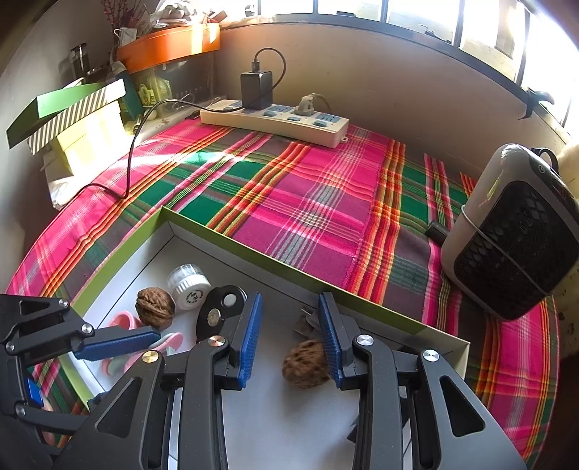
Is the surface at x=203, y=171 in front of the surface at x=225, y=399, as seen from the camera? Write 1 for yes and 0 for no. Answer: 0
In this image, which is closer: the surface at x=275, y=324 or the surface at x=104, y=260? Answer: surface at x=275, y=324
need distance the surface at x=225, y=399 to the surface at x=336, y=259
Give it in centimeters. Just the number. Answer: 12.9
